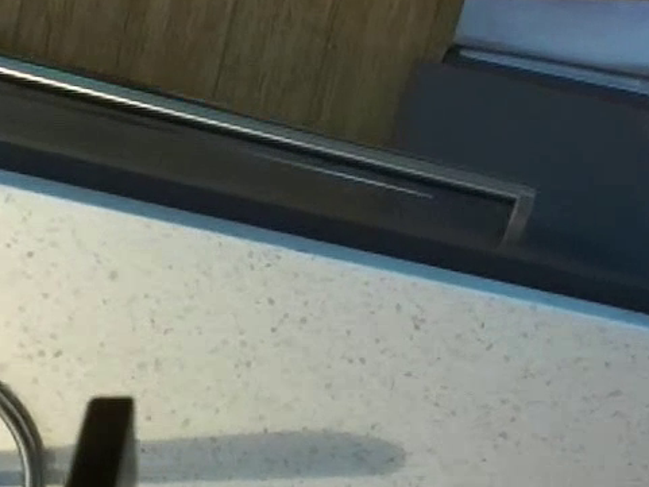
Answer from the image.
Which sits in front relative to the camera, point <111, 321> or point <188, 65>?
point <111, 321>
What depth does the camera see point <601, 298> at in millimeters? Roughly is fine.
about 563 mm
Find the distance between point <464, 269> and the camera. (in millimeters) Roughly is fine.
about 549 mm
